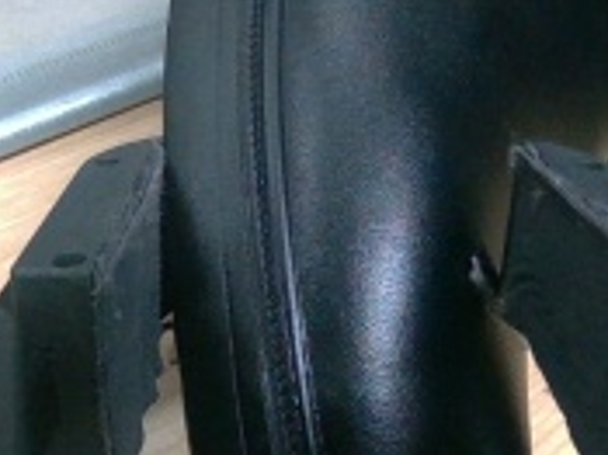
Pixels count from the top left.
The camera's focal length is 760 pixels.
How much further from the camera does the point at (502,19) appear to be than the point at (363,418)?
Estimated 3.9 cm.
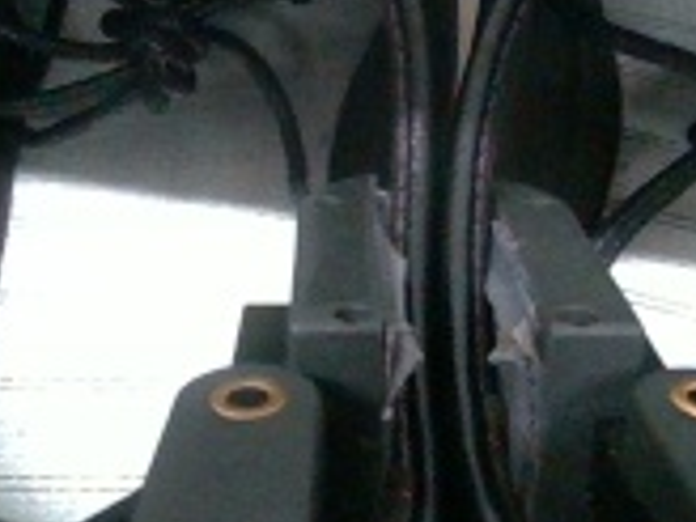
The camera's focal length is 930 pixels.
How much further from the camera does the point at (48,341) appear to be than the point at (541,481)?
Estimated 12.9 cm.
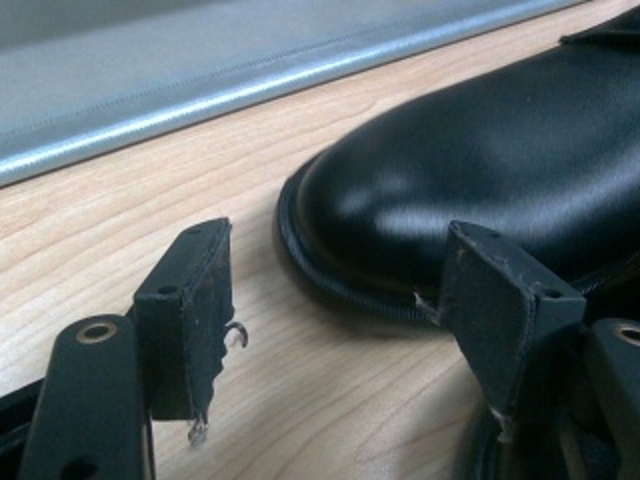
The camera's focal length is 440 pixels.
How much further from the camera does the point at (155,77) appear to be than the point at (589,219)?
Estimated 6.8 cm.
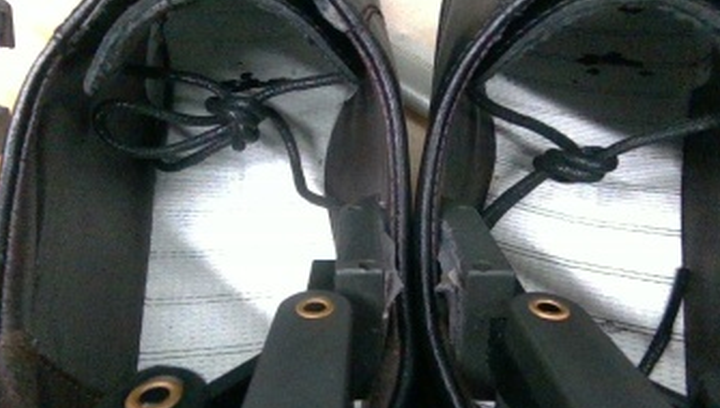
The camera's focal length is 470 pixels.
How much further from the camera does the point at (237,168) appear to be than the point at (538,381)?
Estimated 16.3 cm.
